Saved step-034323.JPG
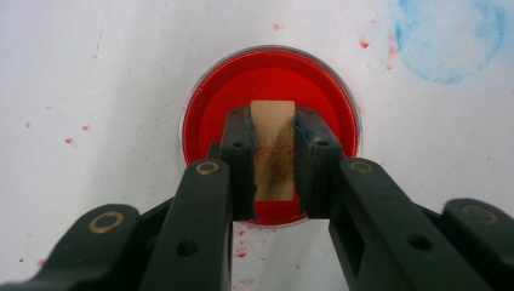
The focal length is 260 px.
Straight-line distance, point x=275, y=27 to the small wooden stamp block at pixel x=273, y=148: 6.1 centimeters.
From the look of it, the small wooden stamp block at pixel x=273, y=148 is 10.2 centimeters from the camera.
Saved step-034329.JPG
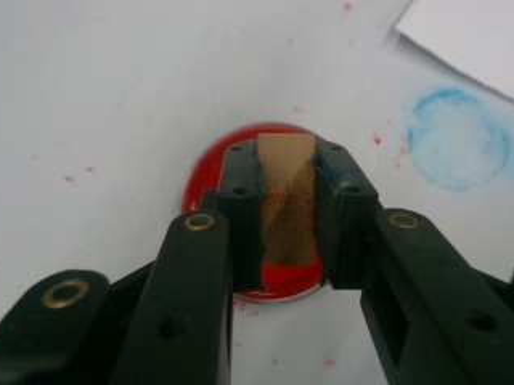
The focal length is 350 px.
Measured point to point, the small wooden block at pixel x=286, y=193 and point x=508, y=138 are 12.3 centimeters apart.
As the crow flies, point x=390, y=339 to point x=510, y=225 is 11.9 centimeters.
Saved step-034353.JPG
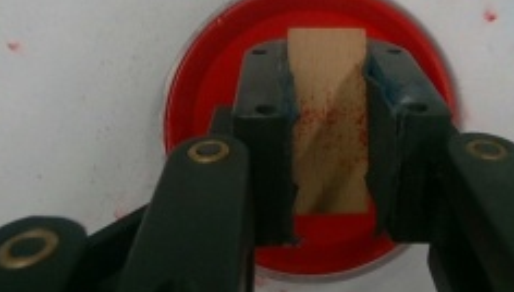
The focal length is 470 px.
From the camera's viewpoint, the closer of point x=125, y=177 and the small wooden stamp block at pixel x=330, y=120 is the small wooden stamp block at pixel x=330, y=120.
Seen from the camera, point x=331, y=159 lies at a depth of 10.3 centimeters.
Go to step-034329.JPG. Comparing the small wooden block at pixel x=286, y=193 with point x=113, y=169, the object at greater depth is point x=113, y=169.
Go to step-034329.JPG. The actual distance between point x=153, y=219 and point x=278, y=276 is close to 6.8 centimeters.
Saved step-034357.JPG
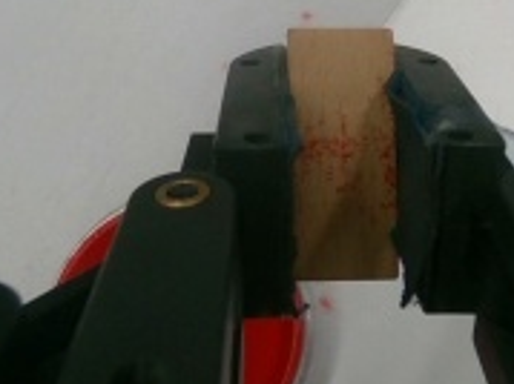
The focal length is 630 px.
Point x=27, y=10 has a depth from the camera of 23.6 centimeters.
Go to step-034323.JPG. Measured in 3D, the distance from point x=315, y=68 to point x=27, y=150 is 15.3 centimeters.
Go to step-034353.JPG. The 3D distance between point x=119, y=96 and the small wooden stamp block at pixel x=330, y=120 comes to 7.2 centimeters.
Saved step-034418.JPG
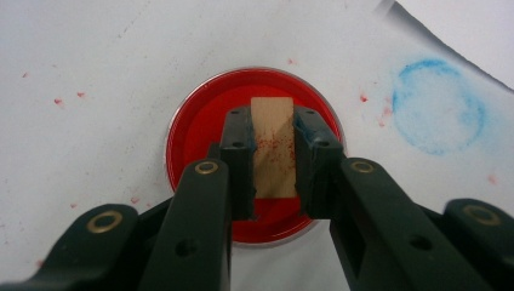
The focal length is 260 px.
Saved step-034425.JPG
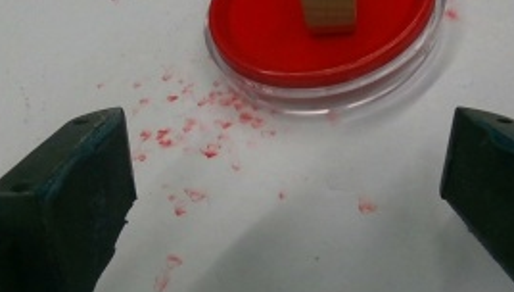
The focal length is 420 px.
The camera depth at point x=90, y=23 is 19.2 centimeters.
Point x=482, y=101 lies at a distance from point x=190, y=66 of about 10.1 centimeters.
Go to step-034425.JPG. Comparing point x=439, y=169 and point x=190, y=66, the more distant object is point x=190, y=66.
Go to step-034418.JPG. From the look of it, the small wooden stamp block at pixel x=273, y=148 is 10.0 centimeters from the camera.
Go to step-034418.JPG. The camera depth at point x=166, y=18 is 14.0 centimeters.
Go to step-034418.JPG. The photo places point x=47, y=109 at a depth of 13.3 centimeters.
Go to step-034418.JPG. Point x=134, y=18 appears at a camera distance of 14.0 centimeters.
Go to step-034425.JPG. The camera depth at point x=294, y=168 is 12.5 centimeters.
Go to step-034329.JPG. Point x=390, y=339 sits 7.1 centimeters from the camera.
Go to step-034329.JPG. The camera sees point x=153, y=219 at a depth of 17.2 centimeters.
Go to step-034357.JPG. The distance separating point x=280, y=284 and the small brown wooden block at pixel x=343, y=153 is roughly 2.6 centimeters.
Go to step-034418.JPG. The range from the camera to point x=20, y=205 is 12.5 centimeters.
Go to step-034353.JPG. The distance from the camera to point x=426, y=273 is 13.0 centimeters.
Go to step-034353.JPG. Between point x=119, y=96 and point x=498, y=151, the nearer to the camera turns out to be point x=498, y=151.
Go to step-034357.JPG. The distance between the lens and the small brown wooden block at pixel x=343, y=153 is 10.1 centimeters.
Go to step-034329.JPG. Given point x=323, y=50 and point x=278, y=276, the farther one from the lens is point x=323, y=50.
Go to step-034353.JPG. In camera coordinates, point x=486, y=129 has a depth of 12.9 centimeters.
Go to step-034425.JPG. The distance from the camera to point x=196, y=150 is 13.8 centimeters.
